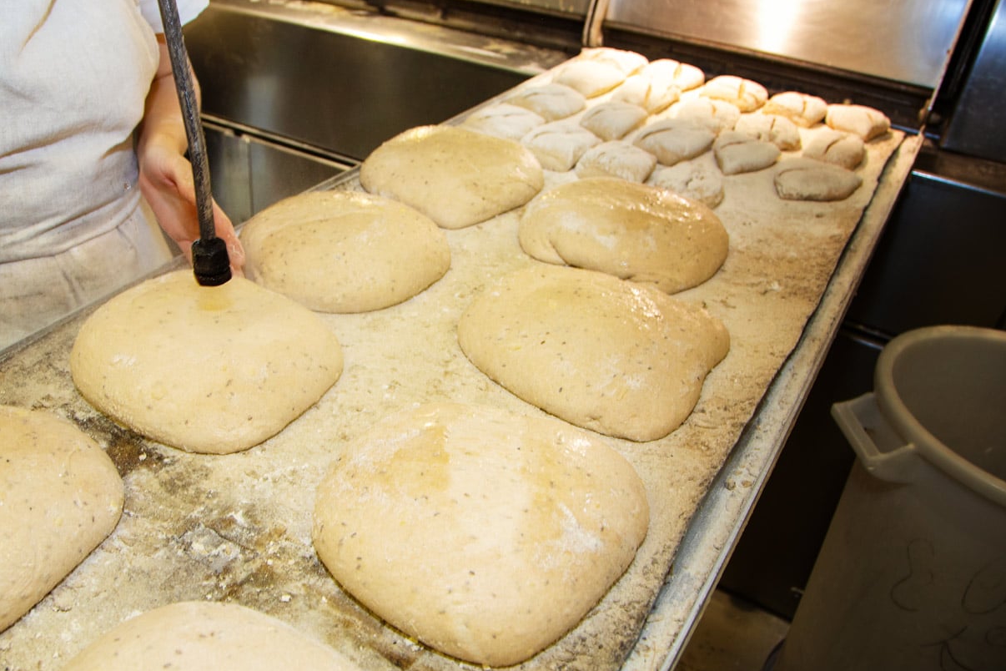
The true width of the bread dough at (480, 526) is 281 millimetres.
